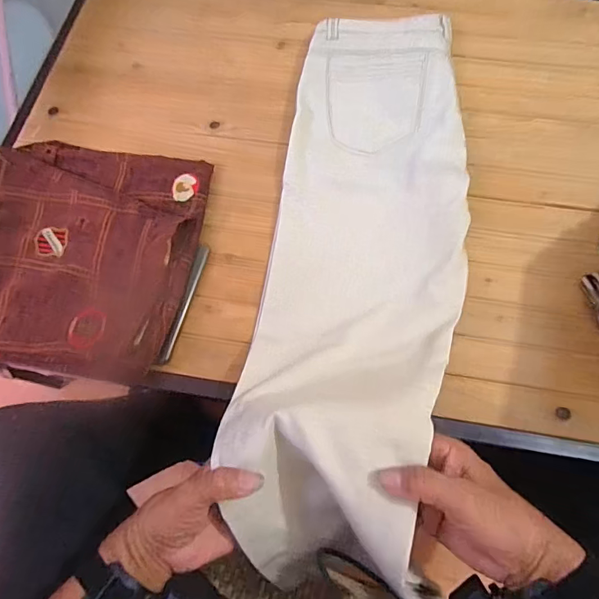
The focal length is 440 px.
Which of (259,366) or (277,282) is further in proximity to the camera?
(277,282)

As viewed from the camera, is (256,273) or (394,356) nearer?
(394,356)

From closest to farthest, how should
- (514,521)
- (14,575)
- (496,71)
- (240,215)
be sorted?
(514,521) < (14,575) < (240,215) < (496,71)

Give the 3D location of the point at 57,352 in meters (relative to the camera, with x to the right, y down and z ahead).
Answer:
(-0.283, 0.062, 0.515)

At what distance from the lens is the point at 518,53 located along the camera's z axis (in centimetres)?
69.8

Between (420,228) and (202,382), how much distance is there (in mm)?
331

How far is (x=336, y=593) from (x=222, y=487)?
0.272 meters

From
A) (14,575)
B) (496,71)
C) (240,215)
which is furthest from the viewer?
(496,71)

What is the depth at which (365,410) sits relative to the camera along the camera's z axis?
0.385m

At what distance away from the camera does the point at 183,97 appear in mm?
673

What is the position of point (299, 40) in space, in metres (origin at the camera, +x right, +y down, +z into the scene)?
(0.000, -0.427, 0.711)

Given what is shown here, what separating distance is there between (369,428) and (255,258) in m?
0.291

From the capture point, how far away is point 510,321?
20.89 inches

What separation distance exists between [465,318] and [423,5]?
563 millimetres

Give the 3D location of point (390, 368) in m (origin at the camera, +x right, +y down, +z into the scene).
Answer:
(0.091, 0.068, 0.448)

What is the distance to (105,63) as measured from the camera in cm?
69.1

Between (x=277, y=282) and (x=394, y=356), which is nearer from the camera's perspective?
(x=394, y=356)

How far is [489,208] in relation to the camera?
23.42 inches

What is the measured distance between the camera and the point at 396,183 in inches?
23.13

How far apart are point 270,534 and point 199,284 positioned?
0.956 ft

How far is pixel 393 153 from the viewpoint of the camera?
1.979 feet

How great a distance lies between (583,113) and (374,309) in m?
0.446

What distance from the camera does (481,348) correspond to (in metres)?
0.525
